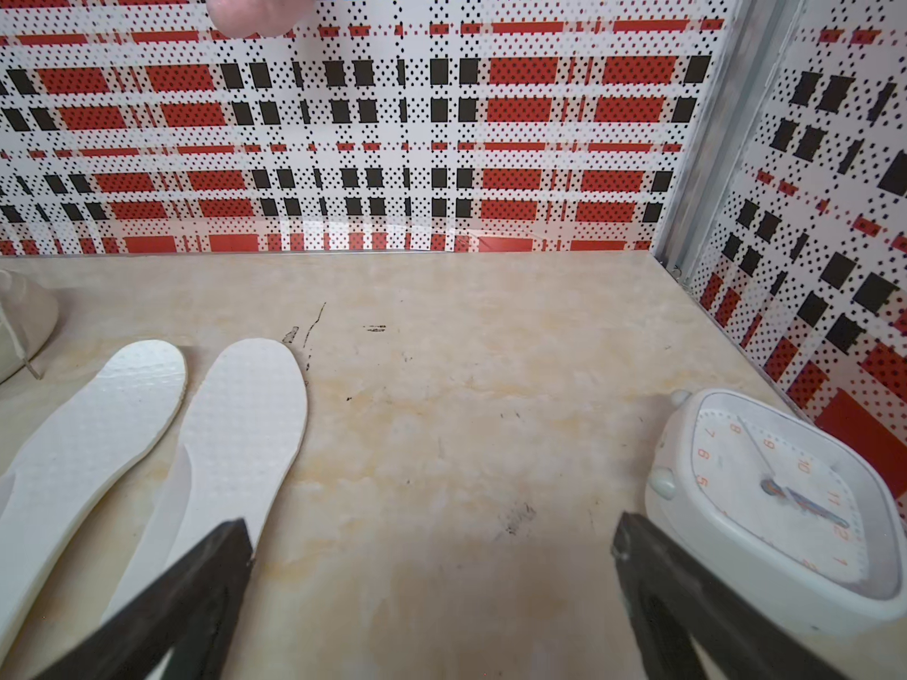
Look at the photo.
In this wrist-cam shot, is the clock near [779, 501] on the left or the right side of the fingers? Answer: right
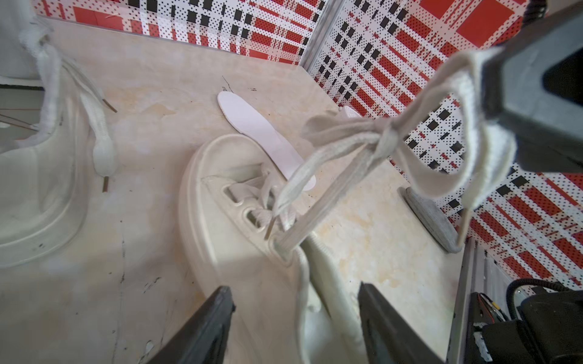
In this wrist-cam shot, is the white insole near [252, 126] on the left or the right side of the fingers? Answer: left
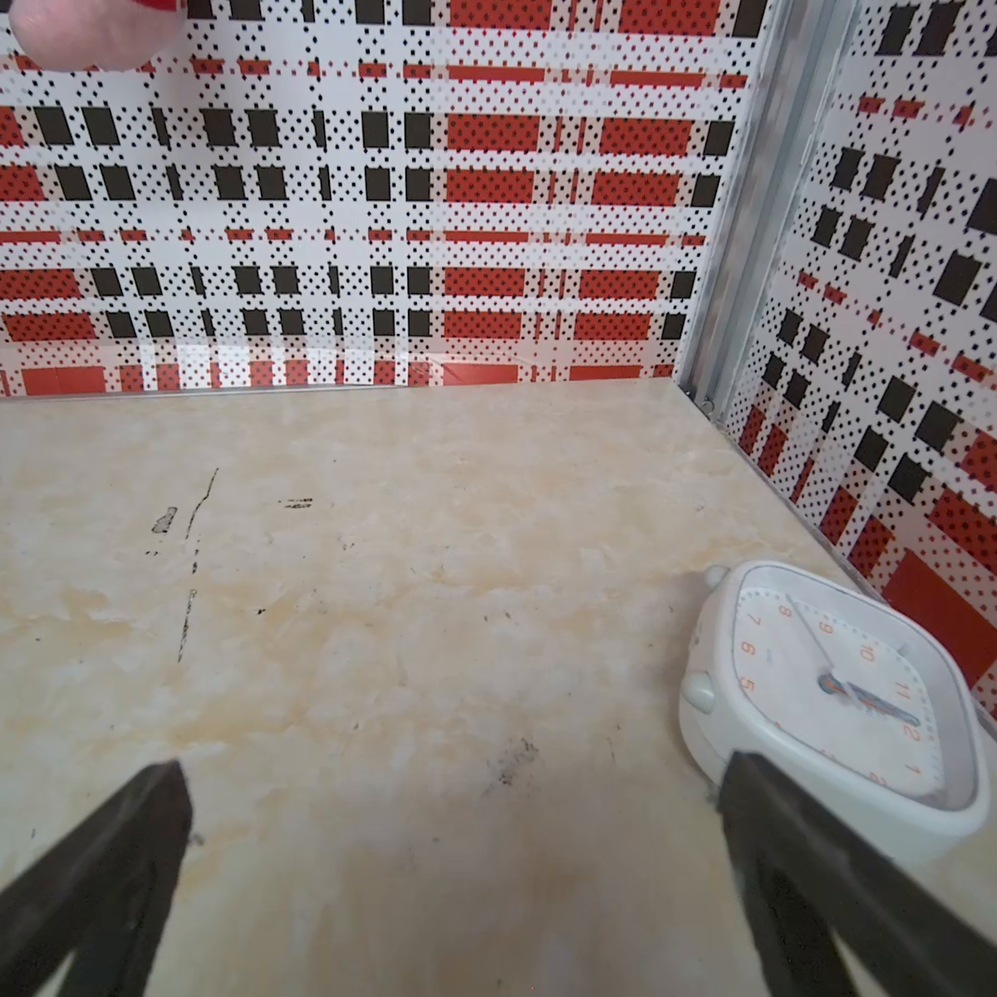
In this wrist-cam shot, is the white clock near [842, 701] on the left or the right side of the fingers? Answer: right
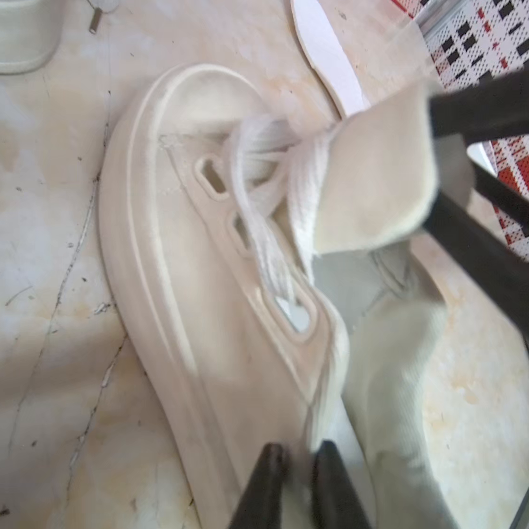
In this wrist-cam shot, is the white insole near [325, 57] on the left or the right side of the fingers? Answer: right
